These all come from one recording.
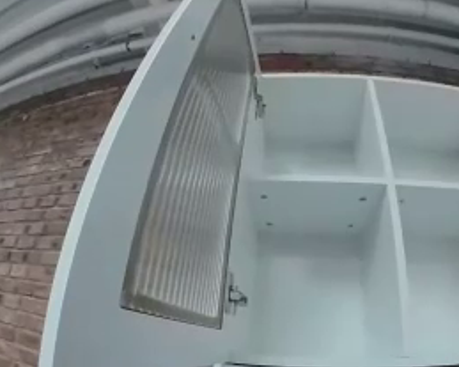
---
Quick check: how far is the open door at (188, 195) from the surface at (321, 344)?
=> The distance separating the open door at (188, 195) and the surface at (321, 344) is roughly 47.3 centimeters.
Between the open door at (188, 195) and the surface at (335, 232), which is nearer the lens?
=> Comparing how far the surface at (335, 232) and the open door at (188, 195) are from the camera, the nearer is the open door at (188, 195).
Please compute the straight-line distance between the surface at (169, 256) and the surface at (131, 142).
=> A straight line from the surface at (169, 256) to the surface at (131, 142) would be 10.1 centimeters long.
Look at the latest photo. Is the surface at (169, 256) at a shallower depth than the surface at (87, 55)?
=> Yes.
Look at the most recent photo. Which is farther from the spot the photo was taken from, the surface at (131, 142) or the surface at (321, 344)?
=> Of the two, the surface at (131, 142) and the surface at (321, 344), the farther is the surface at (321, 344).
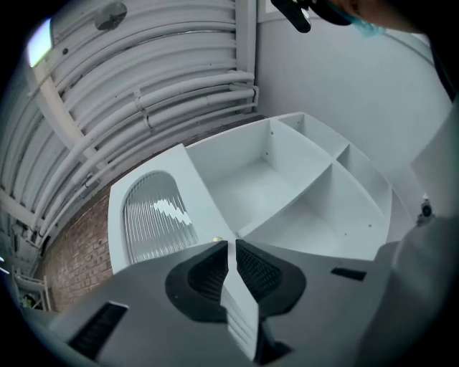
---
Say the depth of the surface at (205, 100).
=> The surface at (205, 100) has a depth from the camera of 71.2 centimeters.
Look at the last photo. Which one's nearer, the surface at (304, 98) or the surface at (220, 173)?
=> Between the surface at (304, 98) and the surface at (220, 173), the lens is nearest to the surface at (220, 173).
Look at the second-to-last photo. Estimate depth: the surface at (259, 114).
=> The camera depth at the surface at (259, 114) is 64.7 centimeters.
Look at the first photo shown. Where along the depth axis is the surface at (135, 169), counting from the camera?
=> The estimated depth of the surface at (135, 169) from the camera is 19.8 centimeters.
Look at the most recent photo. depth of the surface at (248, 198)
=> The camera sees the surface at (248, 198) at a depth of 48.2 centimeters.
